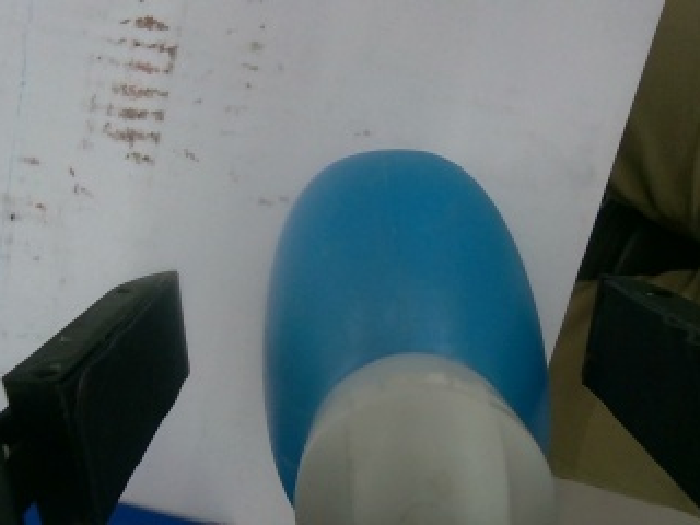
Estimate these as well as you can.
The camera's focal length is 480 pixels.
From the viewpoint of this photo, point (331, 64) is 23 cm away.
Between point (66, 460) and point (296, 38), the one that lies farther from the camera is point (296, 38).
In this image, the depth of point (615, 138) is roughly 23 cm.
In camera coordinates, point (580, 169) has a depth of 24 cm.
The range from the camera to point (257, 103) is 24 cm.
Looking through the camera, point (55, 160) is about 24 cm away.
